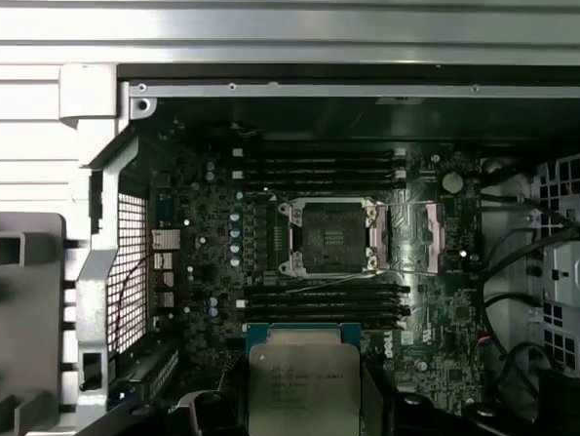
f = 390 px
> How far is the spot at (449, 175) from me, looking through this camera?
approximately 368 mm
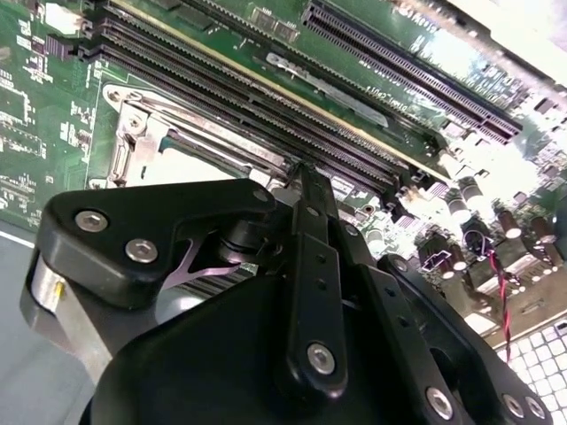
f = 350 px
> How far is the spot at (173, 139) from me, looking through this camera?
approximately 156 mm
